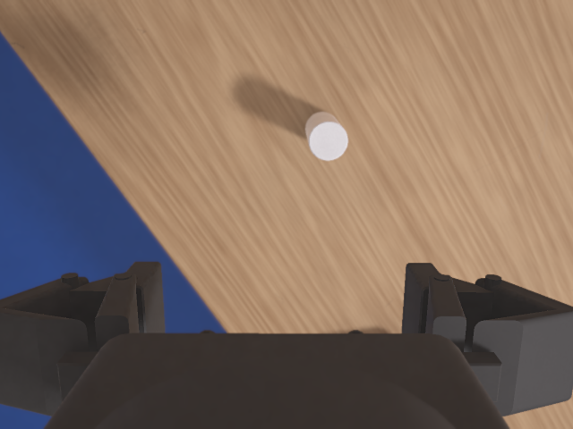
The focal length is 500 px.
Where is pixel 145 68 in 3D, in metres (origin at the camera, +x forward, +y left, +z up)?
(0.279, 0.077, 0.080)

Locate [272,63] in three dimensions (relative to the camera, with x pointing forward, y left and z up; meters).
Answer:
(0.278, 0.008, 0.083)

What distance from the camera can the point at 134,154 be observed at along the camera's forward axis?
0.961 feet

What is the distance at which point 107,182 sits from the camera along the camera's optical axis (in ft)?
3.568

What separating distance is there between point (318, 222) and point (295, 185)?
2.7cm

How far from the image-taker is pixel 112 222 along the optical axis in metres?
1.115

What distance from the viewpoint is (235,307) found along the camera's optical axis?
0.322 meters

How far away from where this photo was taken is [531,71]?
0.914 ft

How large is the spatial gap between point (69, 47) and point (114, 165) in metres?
0.067

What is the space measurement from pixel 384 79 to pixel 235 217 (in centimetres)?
11.8

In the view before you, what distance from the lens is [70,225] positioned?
1.117 metres

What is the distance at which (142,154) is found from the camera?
29.3 centimetres

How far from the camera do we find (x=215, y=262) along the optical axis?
1.027 feet

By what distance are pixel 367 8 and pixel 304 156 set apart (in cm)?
8.7
